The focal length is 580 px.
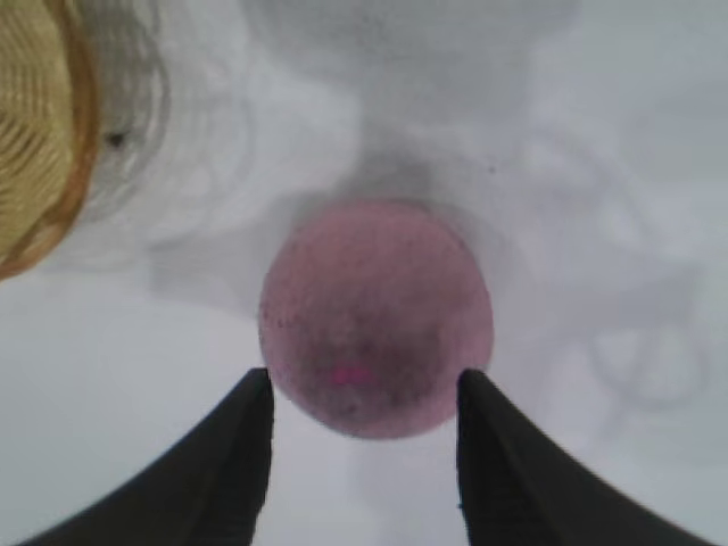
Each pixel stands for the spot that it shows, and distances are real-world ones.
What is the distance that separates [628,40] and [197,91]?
0.462 ft

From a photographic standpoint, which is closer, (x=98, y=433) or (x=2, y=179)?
(x=2, y=179)

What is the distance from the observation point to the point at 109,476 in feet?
0.855

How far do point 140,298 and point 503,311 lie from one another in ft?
0.463

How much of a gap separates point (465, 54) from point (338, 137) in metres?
0.051

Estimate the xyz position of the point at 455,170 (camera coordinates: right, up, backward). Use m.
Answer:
(0.031, 0.032, -0.206)

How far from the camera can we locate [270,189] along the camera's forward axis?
8.45 inches

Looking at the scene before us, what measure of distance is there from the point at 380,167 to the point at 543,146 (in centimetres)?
5.6

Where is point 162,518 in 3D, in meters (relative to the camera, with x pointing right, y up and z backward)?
(-0.025, -0.031, -0.070)

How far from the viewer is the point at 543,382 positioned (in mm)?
218

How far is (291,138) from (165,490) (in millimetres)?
150

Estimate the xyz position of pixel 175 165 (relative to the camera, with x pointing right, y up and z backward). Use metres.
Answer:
(-0.070, 0.035, -0.213)

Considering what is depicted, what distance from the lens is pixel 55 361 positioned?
0.795 ft

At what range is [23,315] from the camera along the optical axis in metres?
0.236

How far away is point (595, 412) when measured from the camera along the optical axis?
22.1 cm

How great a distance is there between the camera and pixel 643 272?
0.668 feet

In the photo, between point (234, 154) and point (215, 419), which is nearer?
point (215, 419)

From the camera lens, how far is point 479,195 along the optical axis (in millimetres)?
207

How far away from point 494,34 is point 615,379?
0.129 meters

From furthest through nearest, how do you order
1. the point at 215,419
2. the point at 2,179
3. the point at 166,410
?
the point at 166,410, the point at 2,179, the point at 215,419

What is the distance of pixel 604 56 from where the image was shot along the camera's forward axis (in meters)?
0.182

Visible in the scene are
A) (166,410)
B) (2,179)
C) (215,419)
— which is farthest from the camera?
(166,410)

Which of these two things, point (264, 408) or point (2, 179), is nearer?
point (264, 408)
